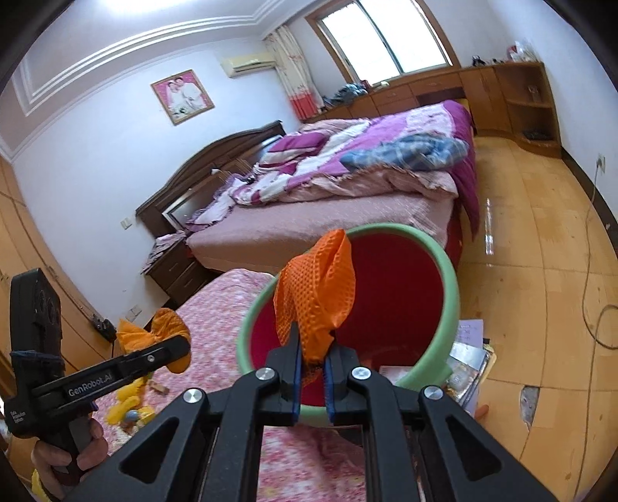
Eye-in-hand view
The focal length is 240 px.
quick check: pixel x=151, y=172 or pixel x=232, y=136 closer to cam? pixel x=151, y=172
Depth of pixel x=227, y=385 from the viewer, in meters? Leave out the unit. 0.24
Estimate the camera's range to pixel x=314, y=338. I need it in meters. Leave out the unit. 0.10
